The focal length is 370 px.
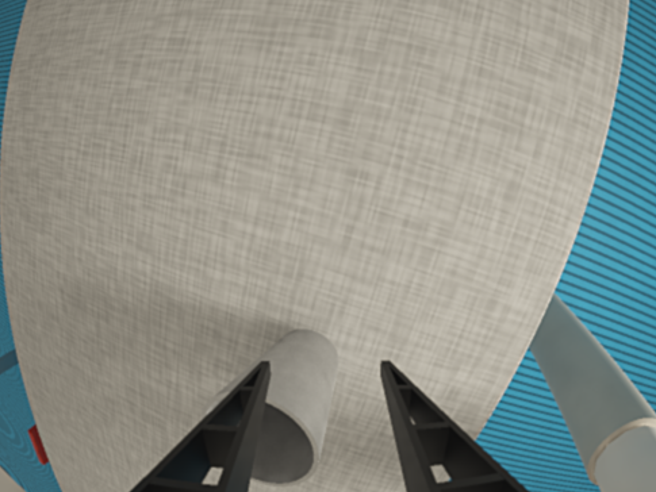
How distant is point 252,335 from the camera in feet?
0.993

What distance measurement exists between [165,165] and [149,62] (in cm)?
9.6

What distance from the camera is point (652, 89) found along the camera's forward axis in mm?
814

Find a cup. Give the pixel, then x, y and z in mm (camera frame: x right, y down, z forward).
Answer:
(298,396), at (-17, 85, 196)

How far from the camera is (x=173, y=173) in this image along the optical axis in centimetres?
28.7

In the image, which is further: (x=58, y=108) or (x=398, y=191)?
(x=58, y=108)

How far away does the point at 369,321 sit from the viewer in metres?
0.274

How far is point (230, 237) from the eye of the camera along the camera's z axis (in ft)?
0.940

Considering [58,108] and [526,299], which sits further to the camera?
[58,108]

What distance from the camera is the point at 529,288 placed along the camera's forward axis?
23.9 cm

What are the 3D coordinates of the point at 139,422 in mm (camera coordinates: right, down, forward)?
(-232, 211, 375)

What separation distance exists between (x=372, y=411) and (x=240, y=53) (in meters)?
0.310

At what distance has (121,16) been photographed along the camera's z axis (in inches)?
10.51

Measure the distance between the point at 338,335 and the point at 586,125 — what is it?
245 mm

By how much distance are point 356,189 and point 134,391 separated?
0.334m

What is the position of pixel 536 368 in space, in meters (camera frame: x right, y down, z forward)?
(0.741, 0.422, 1.116)

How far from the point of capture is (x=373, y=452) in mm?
302
